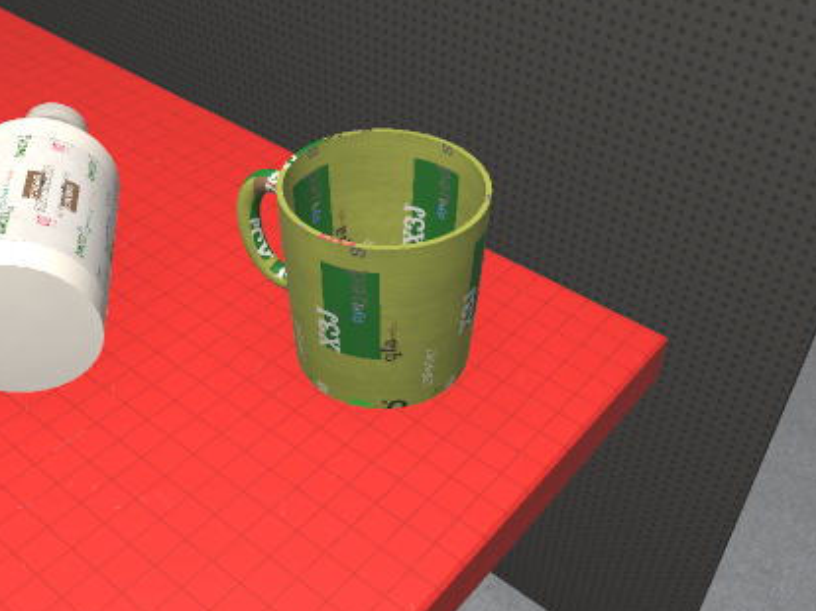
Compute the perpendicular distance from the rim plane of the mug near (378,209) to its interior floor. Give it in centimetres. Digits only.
7.7
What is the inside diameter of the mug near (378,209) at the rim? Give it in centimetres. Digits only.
7.8
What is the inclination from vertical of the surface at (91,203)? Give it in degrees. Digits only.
32
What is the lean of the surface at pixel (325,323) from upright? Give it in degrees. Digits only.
2
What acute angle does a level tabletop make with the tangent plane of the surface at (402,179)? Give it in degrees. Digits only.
88
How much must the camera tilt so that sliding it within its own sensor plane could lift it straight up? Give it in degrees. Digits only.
41
